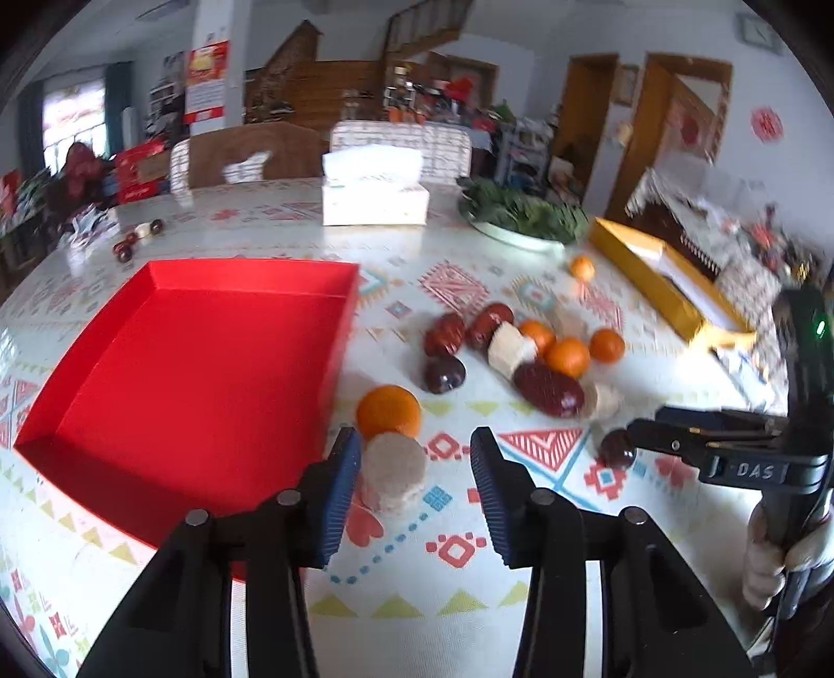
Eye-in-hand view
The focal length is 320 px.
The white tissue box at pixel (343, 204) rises two inches from the work surface.
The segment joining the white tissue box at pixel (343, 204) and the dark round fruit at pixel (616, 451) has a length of fifteen inches.
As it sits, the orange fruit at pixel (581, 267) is one inch tall.
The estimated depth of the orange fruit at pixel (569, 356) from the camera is eight inches.
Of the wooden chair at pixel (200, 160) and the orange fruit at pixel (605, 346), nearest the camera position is the orange fruit.
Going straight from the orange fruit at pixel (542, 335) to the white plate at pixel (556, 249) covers ten inches.
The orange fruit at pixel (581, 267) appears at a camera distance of fourteen inches.
